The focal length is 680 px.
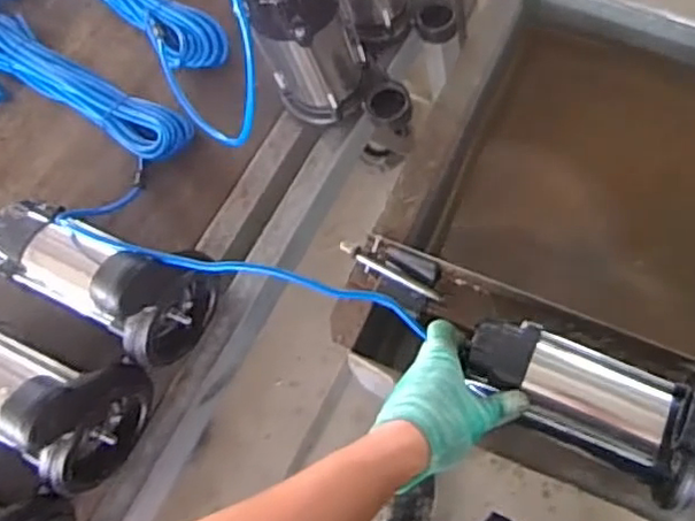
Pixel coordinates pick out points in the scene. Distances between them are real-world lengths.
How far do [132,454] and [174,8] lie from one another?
0.53 meters

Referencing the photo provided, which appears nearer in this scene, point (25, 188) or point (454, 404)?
point (454, 404)

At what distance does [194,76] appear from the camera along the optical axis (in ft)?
2.90

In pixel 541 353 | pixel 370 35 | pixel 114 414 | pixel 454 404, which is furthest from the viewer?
pixel 370 35

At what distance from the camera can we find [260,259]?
0.81m

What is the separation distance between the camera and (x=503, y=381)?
2.044ft

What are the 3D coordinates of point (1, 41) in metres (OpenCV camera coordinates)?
(-0.433, -0.284, 0.939)

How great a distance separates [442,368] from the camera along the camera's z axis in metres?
0.59

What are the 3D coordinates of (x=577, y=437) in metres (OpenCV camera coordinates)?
(0.209, 0.160, 0.607)

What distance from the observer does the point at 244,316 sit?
80.7 cm

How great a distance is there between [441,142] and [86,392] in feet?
1.47

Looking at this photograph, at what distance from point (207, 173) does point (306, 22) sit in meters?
0.27

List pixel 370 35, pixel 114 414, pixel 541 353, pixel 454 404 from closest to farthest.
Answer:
pixel 454 404, pixel 541 353, pixel 114 414, pixel 370 35

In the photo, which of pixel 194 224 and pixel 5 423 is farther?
pixel 194 224

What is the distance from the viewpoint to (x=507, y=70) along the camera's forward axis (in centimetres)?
91.9

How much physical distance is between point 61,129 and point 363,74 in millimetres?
381

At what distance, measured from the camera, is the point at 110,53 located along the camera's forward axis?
960 mm

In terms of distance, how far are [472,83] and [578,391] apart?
16.03 inches

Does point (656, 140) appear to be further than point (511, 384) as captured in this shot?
Yes

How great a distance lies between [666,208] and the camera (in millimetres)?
917

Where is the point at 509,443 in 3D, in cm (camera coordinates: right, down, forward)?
(16.5, 18.3, 68.9)

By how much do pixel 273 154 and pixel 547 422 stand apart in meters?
0.45

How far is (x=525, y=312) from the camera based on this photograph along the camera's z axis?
718mm
